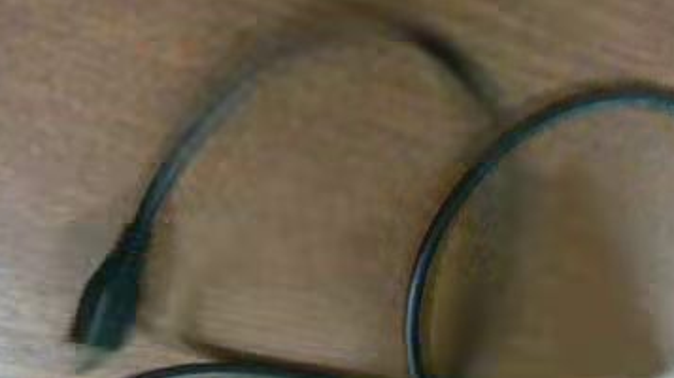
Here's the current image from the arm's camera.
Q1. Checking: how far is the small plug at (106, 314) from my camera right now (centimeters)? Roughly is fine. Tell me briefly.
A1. It's about 22cm away.

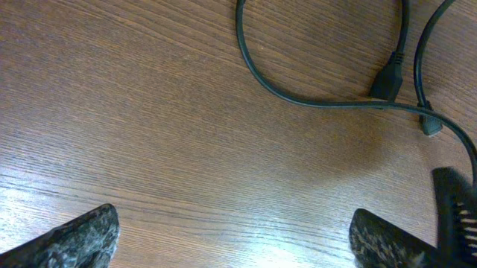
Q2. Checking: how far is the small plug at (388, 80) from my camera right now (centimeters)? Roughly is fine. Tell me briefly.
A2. It's about 22cm away.

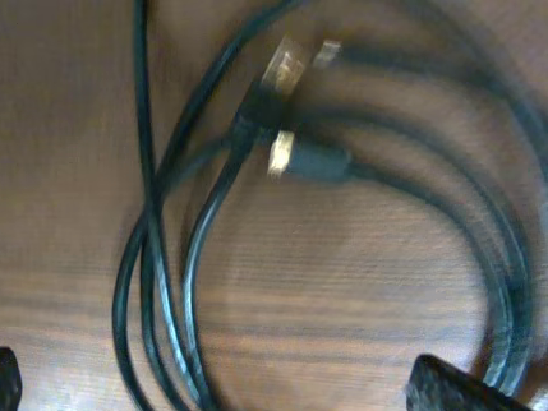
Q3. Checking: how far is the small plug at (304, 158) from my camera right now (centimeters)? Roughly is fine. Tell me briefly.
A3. It's about 15cm away.

